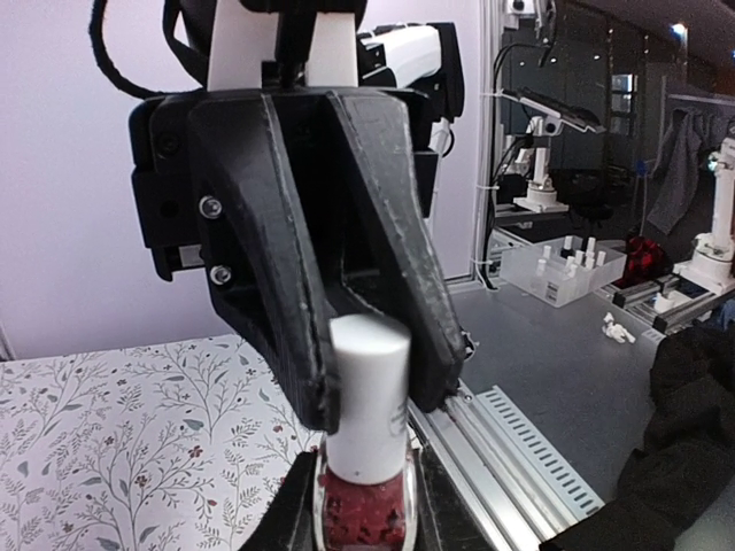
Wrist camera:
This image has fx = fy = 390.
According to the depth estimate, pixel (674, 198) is 1.162 meters from the camera.
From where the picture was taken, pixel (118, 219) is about 0.566 meters away.
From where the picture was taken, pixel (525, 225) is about 1.234 meters away.
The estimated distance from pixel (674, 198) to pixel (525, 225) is 0.670 meters.
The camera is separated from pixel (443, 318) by 0.063 meters.
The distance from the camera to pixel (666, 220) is 1.206 meters.
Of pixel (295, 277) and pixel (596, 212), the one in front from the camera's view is pixel (295, 277).
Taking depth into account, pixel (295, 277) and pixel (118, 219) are 0.647 meters apart.
